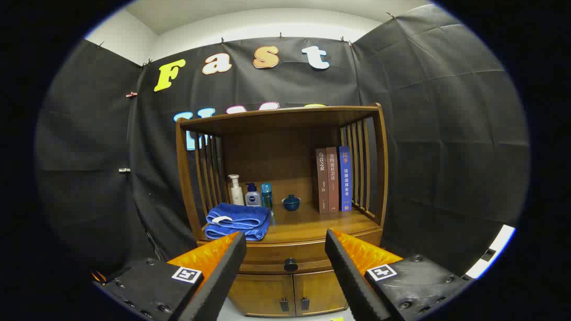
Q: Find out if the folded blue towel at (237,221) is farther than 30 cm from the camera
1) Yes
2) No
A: 1
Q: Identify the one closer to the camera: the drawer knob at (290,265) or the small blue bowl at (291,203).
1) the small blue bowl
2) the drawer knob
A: 2
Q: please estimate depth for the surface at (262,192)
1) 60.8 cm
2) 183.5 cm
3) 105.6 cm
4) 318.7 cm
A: 1
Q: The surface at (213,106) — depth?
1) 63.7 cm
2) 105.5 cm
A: 2
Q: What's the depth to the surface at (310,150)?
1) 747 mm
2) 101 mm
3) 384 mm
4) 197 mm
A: 1
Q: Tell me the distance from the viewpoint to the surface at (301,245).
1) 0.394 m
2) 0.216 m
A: 1
